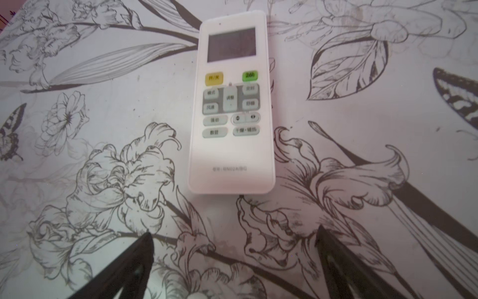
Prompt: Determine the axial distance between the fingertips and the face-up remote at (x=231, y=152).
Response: approx. 1.3 in

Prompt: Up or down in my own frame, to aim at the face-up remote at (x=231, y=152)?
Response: up

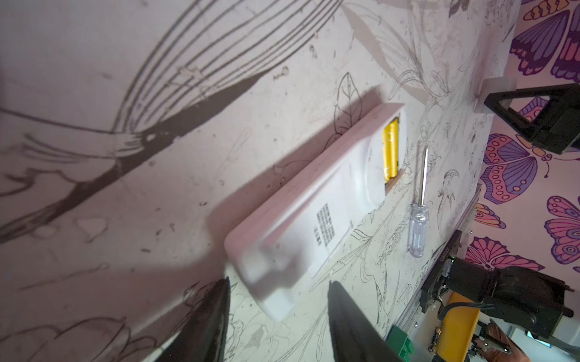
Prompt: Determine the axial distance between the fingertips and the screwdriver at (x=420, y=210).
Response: approx. 5.3 in

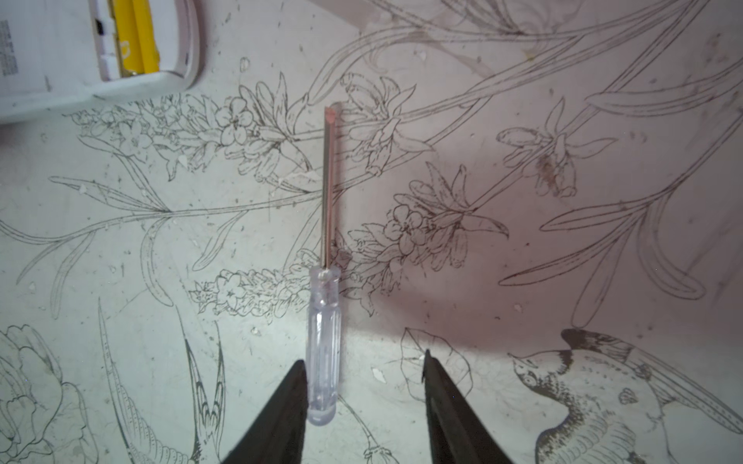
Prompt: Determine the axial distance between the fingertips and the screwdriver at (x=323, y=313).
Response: approx. 1.4 in

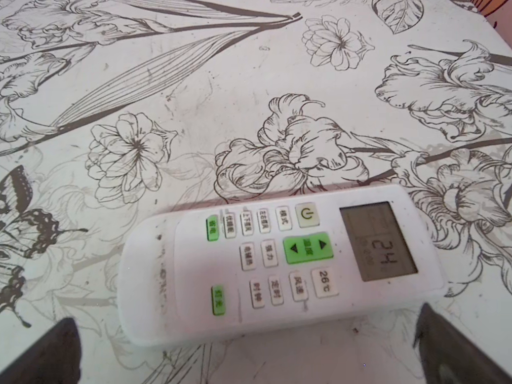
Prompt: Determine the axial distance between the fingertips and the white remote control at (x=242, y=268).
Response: approx. 2.1 in

